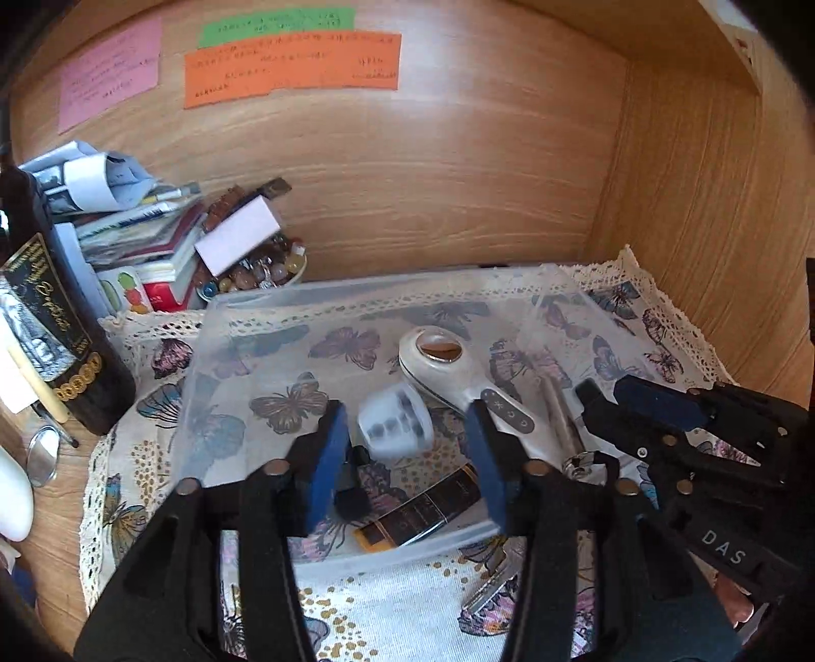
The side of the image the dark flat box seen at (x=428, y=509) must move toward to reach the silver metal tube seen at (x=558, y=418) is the right.
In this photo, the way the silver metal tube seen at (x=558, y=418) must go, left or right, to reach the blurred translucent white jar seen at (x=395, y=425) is left.
